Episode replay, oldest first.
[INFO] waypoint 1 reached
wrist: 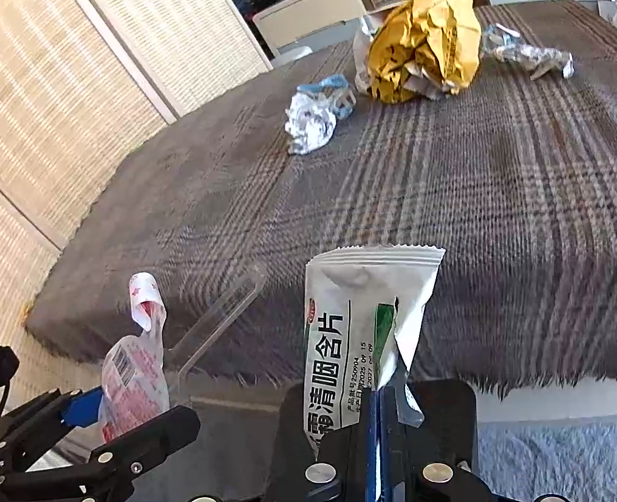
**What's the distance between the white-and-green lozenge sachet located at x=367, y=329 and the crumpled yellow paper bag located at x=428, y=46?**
231 millimeters

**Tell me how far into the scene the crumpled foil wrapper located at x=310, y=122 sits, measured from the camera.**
310 millimeters

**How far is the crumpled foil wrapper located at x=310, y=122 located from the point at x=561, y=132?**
199 millimeters

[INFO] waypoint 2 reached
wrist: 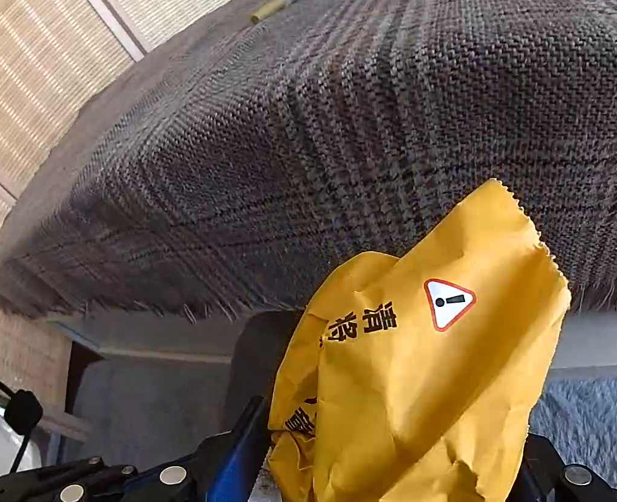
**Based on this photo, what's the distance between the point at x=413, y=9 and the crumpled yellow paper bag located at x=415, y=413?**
154 millimeters

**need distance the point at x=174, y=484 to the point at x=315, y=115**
120 millimeters

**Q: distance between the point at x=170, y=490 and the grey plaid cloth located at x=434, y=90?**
133 millimeters

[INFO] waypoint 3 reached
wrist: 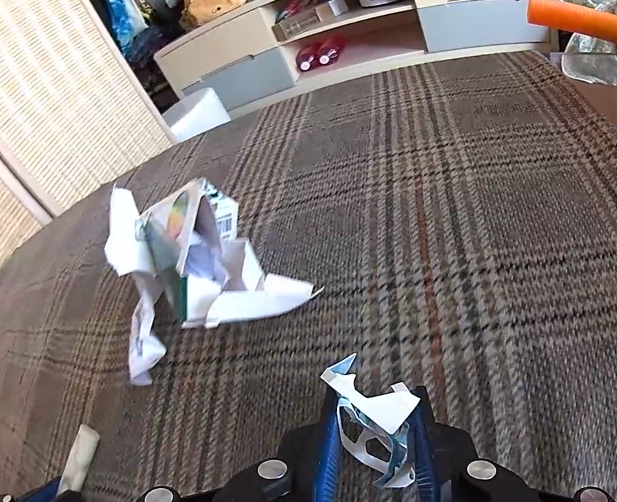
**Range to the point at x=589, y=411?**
91 millimeters

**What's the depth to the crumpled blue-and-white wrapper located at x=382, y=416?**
95 millimeters

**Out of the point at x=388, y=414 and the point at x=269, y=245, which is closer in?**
the point at x=388, y=414

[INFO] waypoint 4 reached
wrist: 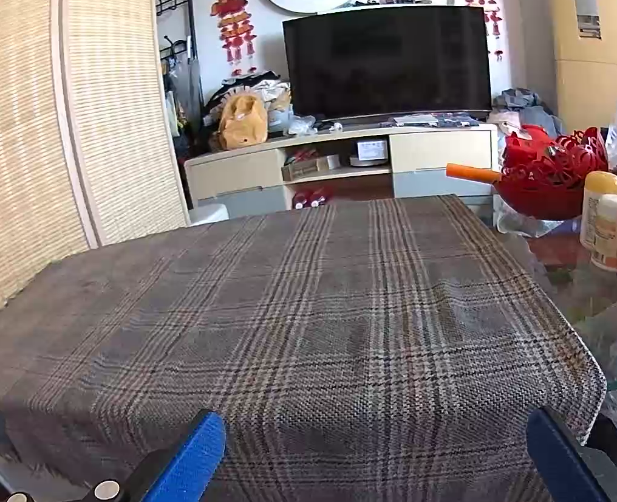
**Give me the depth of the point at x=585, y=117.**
1410 millimeters

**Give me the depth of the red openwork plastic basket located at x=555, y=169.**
432 millimeters

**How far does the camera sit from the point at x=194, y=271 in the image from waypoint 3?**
149 millimeters

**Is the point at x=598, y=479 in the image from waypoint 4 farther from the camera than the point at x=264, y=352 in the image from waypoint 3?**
no

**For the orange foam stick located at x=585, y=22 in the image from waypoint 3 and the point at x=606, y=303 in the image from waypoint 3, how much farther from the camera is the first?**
52 millimeters

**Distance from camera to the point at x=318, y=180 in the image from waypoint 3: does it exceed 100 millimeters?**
yes

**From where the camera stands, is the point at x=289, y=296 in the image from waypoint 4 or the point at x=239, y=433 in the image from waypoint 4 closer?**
the point at x=239, y=433 in the image from waypoint 4

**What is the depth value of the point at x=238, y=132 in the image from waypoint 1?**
473 millimeters

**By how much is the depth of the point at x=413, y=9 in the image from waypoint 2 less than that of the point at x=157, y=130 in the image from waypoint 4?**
1111 millimeters

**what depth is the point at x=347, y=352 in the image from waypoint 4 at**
286 millimeters

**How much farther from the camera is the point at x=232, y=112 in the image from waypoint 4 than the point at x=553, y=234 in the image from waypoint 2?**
1622 millimeters

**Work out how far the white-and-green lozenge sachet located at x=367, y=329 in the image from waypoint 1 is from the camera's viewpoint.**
133 millimeters

